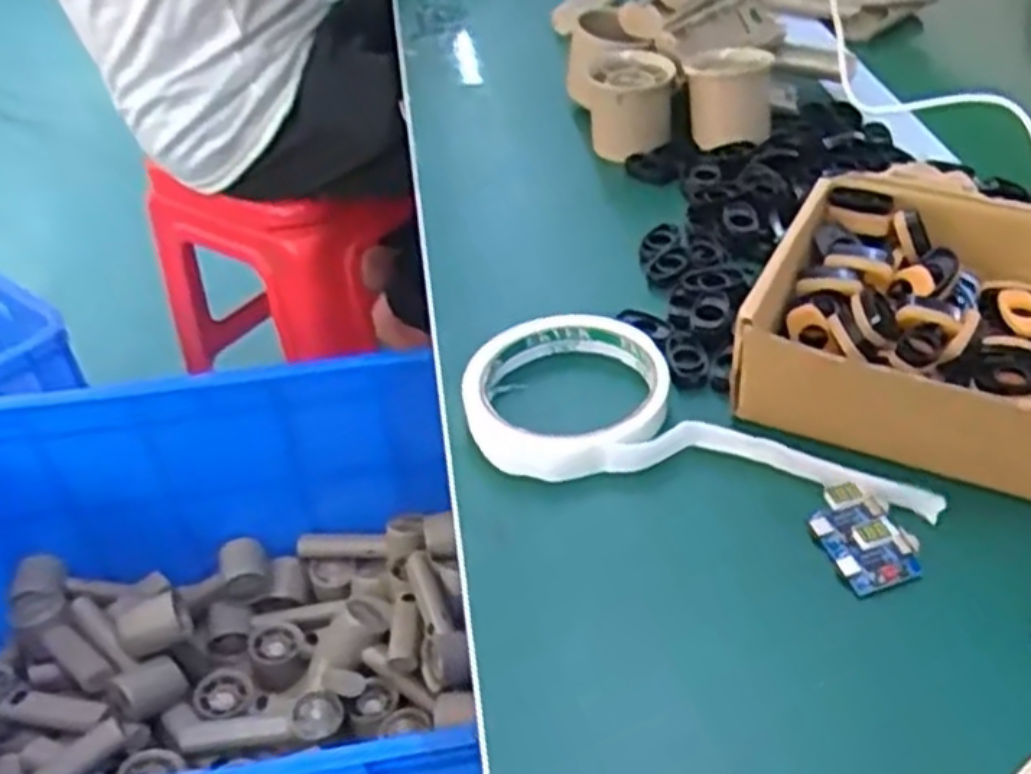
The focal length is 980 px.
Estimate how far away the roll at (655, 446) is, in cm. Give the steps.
Endpoints: (479, 449), (943, 497)
Real size ~ 20.9 cm
Size in the image = sqrt((943 - 479)**2 + (497 - 449)**2) = 466 px
Distance = focal length * real size / size in the image = 980 * 20.9 / 466 = 44.0 cm
